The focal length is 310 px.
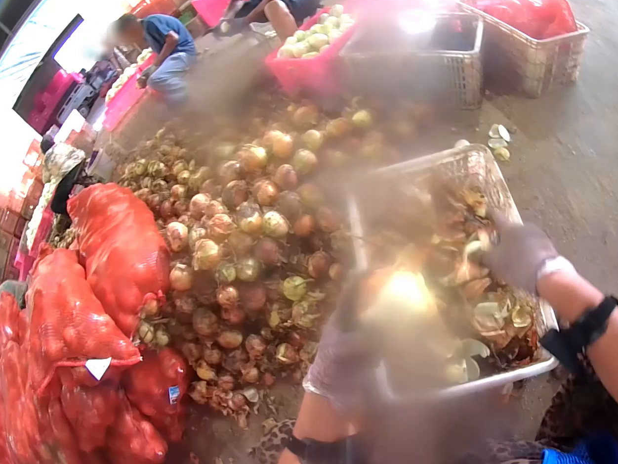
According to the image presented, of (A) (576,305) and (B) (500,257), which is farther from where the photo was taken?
(B) (500,257)

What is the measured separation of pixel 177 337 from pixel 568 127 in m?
1.60

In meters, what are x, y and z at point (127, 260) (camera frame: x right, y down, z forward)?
(-0.604, 0.076, 0.858)

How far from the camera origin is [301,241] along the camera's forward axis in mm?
939

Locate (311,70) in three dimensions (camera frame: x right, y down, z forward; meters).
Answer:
(-0.029, -0.673, 1.162)

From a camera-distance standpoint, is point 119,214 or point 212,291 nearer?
point 212,291

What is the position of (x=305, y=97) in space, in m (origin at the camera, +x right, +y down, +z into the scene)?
(-0.044, -0.569, 1.218)

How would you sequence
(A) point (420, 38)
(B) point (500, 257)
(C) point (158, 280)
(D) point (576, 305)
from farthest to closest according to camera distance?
(A) point (420, 38), (C) point (158, 280), (B) point (500, 257), (D) point (576, 305)

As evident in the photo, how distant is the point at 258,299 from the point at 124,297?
44.6 centimetres

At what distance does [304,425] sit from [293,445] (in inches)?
1.26

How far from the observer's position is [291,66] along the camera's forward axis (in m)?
1.20

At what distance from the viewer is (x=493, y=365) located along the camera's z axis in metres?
0.50

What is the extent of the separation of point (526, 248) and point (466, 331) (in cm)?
30.6

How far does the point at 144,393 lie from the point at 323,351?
0.94m

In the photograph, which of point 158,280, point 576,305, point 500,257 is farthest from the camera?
point 158,280

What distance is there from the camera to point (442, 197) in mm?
658

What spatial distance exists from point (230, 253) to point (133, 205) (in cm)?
55.9

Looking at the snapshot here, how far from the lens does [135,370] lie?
0.85m

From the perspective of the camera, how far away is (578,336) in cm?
21.8

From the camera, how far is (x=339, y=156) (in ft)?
3.11

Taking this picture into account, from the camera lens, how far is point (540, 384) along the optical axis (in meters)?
0.53

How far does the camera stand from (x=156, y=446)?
0.79m
